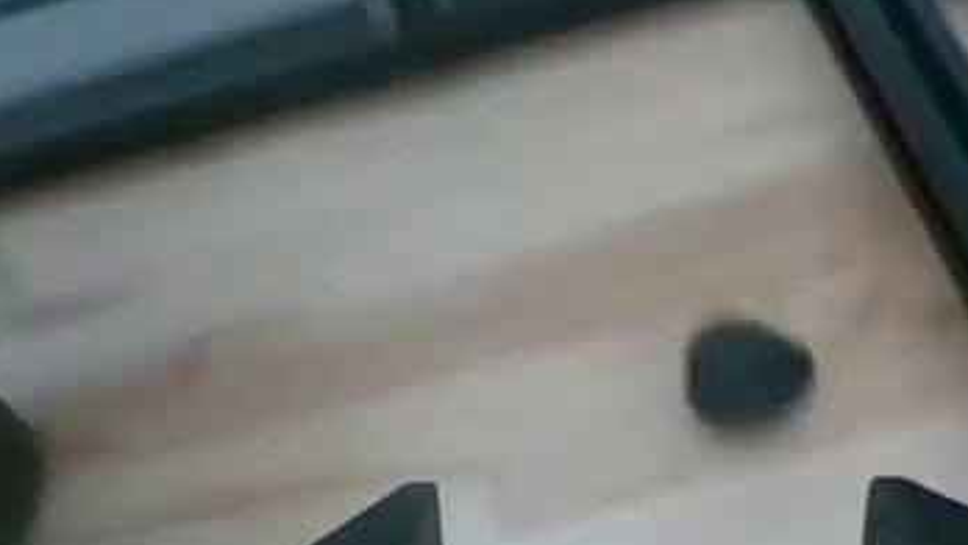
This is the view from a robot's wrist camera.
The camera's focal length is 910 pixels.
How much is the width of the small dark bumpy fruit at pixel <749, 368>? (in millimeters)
Approx. 26 mm
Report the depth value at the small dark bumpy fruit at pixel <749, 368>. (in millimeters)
Approx. 191 mm
